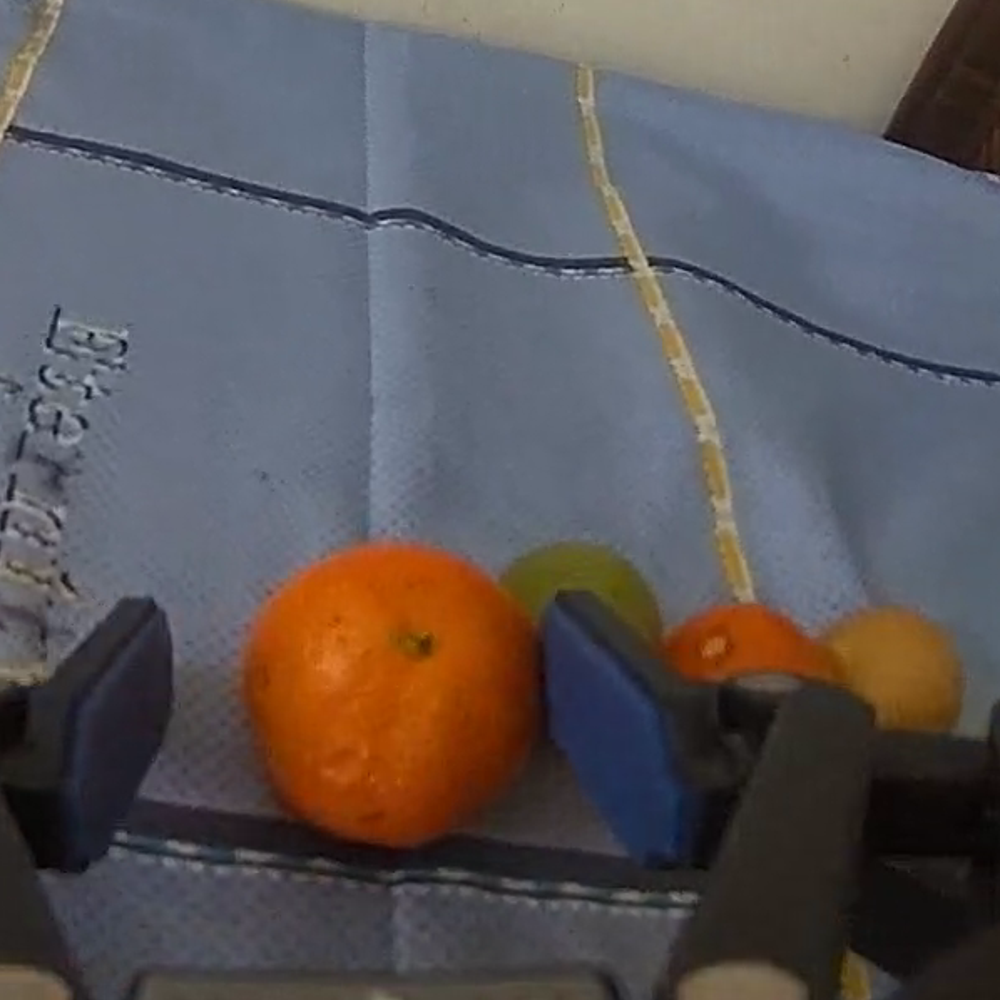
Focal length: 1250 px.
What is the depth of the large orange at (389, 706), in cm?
15.8
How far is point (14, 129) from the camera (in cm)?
27.3
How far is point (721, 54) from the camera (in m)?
0.381
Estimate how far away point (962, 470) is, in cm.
27.4
